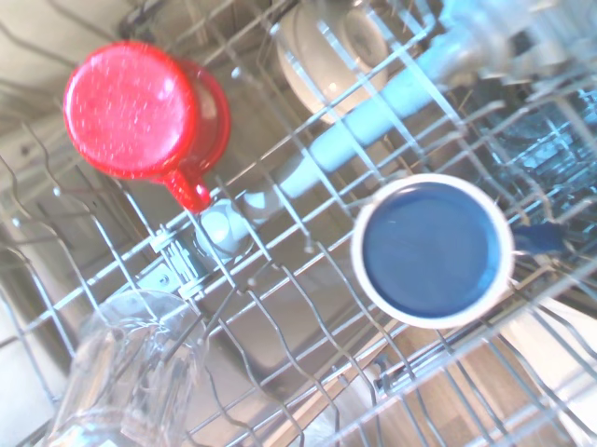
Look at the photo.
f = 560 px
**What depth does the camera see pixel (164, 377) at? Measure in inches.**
around 13.2 inches

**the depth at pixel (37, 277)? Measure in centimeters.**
around 43.7 centimeters

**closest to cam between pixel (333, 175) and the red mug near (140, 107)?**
the red mug near (140, 107)

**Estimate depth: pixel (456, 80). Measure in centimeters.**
around 37.2 centimeters

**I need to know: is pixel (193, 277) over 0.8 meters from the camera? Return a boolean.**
false

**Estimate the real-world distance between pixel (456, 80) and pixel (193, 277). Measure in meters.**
around 0.227 meters

